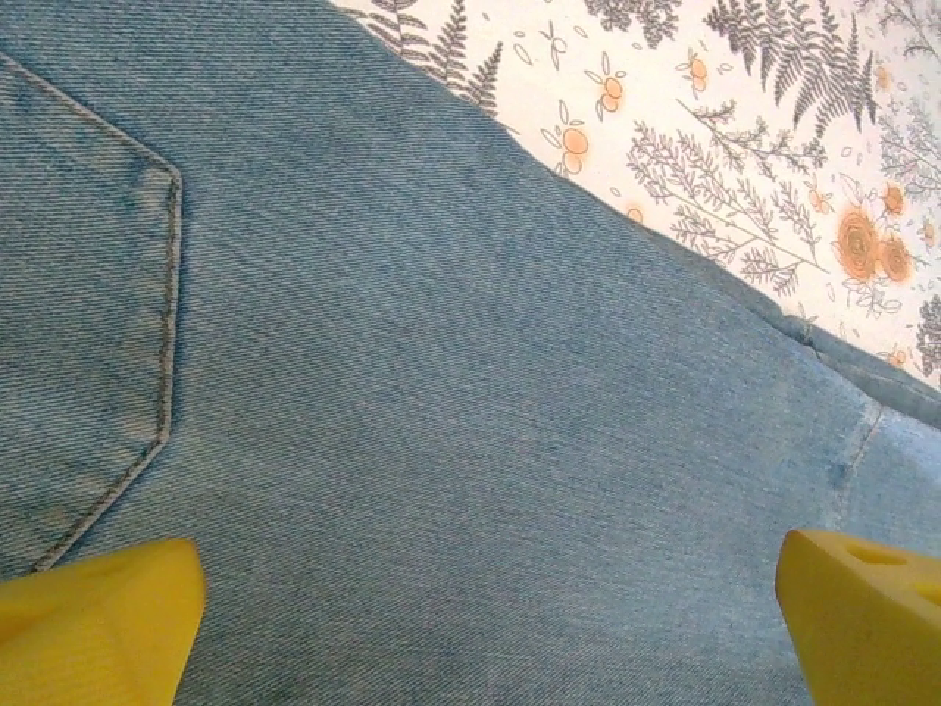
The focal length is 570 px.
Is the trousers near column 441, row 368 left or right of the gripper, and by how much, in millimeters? For the trousers near column 441, row 368: 13 mm left.
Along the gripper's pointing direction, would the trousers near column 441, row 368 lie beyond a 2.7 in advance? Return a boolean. True
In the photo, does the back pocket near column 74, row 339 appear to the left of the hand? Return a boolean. True
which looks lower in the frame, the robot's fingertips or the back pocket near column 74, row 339 In the frame, the robot's fingertips appear lower than the back pocket near column 74, row 339.
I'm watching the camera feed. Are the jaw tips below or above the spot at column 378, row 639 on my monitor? The jaw tips appear above the spot at column 378, row 639 in the photo.
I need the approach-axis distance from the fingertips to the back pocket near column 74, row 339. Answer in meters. About 0.054 m.
